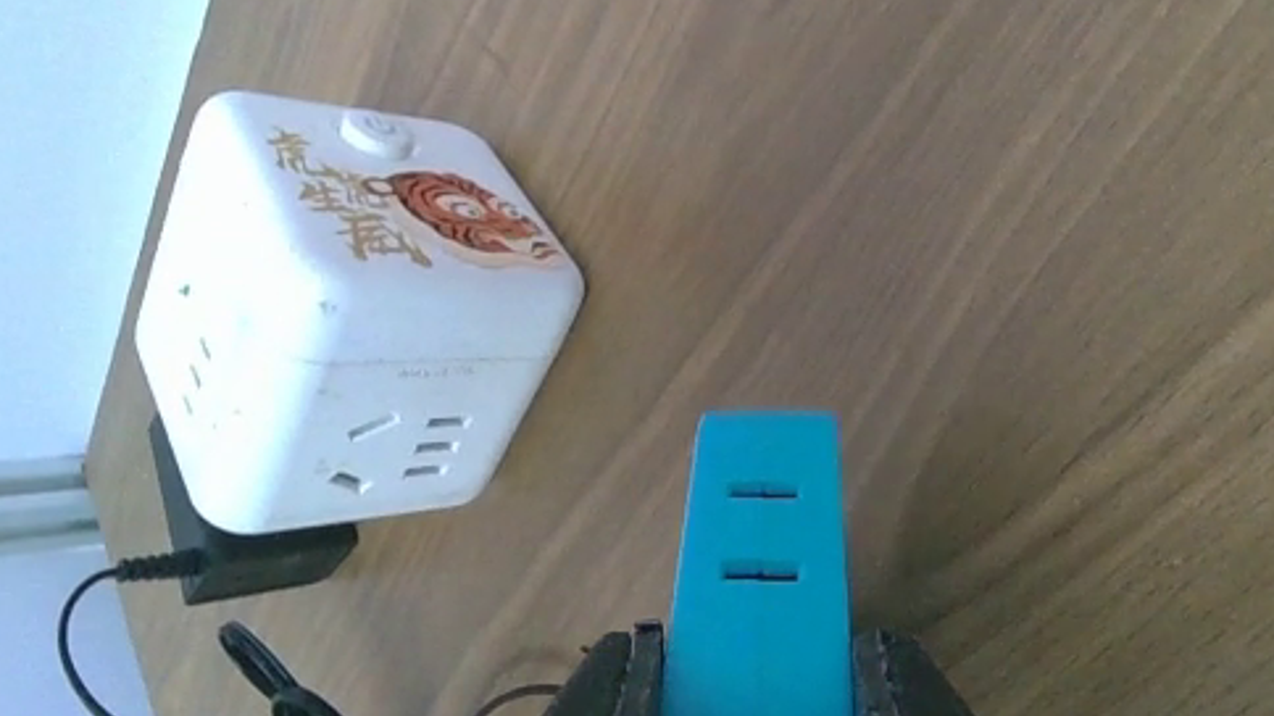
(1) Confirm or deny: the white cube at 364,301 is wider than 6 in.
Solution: no
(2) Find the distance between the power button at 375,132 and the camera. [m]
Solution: Approximately 0.185 m.
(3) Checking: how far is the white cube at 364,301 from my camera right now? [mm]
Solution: The depth is 156 mm.
